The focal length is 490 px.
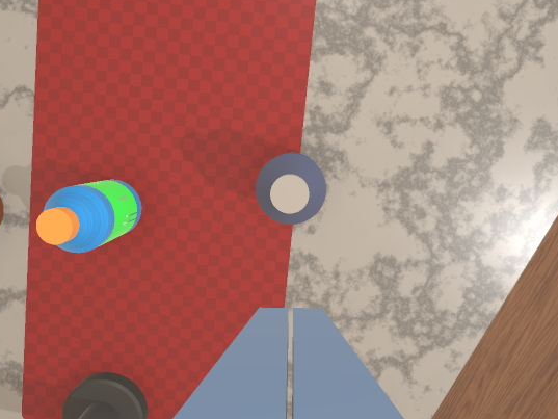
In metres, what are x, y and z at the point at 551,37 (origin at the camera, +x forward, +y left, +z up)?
(0.496, -0.279, 0.176)

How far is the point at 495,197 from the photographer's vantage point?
519 millimetres

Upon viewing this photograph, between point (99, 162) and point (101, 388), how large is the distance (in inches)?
9.63

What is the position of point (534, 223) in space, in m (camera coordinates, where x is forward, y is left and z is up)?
(0.521, -0.274, -0.014)

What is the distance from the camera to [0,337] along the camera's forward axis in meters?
0.563

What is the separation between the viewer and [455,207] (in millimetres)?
522

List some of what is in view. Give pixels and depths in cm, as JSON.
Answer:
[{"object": "bottle", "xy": [291, 188], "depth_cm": 37.8}]

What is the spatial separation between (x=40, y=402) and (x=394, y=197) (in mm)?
461

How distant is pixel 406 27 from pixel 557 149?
0.667ft

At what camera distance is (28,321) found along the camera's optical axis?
0.558 m

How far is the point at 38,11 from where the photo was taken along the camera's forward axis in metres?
0.515

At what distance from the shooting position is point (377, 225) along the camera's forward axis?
528mm

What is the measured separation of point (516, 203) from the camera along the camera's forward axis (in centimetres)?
51.9

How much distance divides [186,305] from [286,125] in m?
0.225

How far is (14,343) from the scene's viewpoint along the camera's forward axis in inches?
22.19
